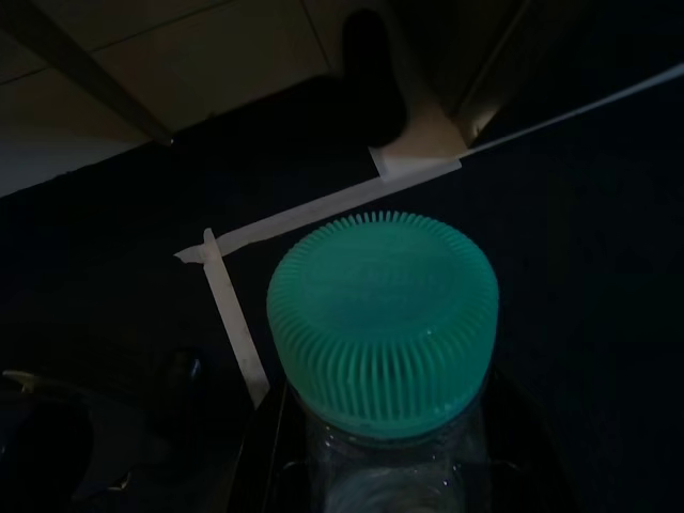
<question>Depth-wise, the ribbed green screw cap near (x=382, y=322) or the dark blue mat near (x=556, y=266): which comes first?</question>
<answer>the ribbed green screw cap</answer>
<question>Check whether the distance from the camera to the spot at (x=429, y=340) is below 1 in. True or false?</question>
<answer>false</answer>
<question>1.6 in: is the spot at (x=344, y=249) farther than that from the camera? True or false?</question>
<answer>true</answer>
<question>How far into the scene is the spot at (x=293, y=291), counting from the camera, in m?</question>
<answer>0.072 m</answer>
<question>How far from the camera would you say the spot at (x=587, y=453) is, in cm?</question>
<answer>57.5 cm</answer>
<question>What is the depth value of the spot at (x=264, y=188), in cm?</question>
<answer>61.9 cm</answer>
